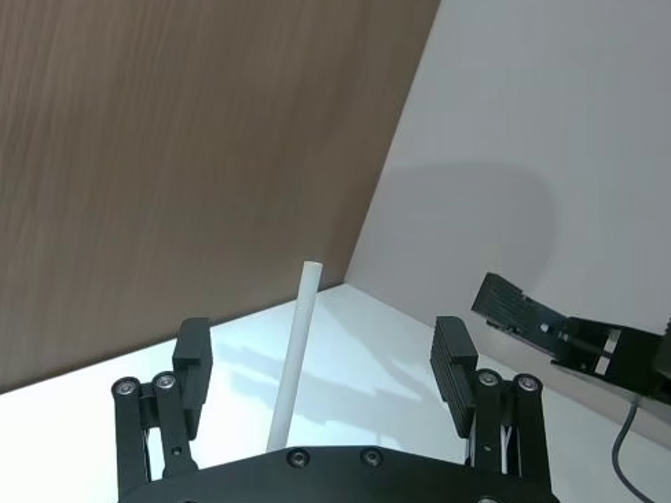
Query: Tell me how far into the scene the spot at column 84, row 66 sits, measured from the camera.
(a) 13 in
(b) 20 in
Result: (a) 13 in
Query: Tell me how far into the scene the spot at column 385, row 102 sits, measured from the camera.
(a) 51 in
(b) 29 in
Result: (b) 29 in
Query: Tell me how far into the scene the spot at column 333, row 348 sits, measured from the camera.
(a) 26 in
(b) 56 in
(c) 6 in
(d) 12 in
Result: (a) 26 in
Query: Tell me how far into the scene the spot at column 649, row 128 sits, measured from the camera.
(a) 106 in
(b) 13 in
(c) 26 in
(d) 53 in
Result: (c) 26 in
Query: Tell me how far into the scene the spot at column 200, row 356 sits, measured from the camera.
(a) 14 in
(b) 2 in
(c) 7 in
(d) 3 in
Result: (c) 7 in
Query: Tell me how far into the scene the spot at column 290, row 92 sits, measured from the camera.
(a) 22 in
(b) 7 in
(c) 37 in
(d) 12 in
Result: (a) 22 in
